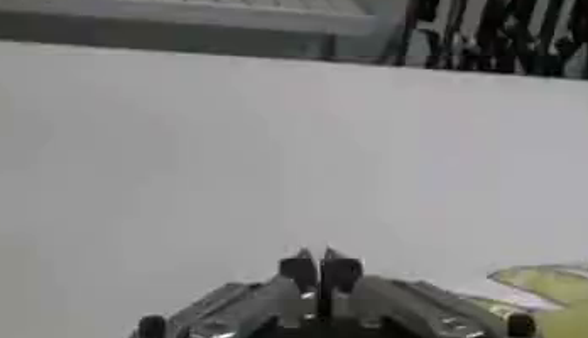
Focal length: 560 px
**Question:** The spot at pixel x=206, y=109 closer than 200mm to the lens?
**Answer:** No

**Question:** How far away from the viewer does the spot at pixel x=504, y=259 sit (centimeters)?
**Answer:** 33.3cm

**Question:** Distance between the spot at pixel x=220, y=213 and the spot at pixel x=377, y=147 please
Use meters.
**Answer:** 0.158m

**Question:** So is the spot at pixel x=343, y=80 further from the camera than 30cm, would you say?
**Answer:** Yes

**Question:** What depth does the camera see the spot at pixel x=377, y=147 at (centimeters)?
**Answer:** 44.0cm

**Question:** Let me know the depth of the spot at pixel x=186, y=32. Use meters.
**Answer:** 1.333m

